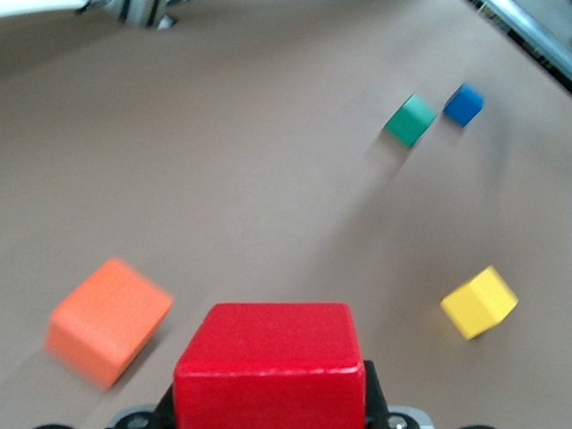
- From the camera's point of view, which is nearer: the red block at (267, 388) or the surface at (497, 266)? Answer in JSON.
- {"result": "red block at (267, 388)"}
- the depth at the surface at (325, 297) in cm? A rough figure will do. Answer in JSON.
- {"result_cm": 41}
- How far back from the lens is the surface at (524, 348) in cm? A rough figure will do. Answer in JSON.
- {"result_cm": 50}
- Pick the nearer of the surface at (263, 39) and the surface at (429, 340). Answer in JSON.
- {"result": "surface at (429, 340)"}
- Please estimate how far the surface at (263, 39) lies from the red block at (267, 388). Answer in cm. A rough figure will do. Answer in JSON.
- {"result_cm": 61}
